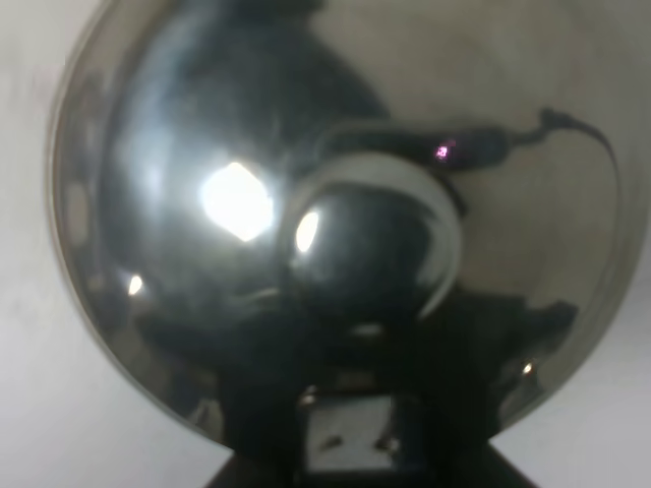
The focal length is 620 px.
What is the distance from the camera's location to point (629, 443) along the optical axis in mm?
238

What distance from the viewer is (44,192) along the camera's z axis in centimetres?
22.1

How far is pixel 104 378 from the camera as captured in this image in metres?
0.23

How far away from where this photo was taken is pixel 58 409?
228 mm

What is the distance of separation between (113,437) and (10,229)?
8.3 cm

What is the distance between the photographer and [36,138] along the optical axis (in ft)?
0.72

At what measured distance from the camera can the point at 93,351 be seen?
8.99 inches

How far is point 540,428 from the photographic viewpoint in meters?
0.24

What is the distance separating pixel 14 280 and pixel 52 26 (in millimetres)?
89

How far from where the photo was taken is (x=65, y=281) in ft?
0.74

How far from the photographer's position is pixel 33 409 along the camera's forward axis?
22.8cm

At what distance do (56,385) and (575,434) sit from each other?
19.4 centimetres

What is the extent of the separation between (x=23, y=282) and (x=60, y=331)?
2.2 centimetres

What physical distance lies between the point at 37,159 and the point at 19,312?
0.06 m

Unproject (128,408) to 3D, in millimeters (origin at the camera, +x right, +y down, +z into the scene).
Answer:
(-73, 59, 228)

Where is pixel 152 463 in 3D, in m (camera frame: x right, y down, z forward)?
(-0.065, 0.080, 0.231)

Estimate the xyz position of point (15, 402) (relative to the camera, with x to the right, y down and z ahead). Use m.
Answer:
(-0.114, 0.057, 0.229)

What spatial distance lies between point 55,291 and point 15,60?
8.1cm
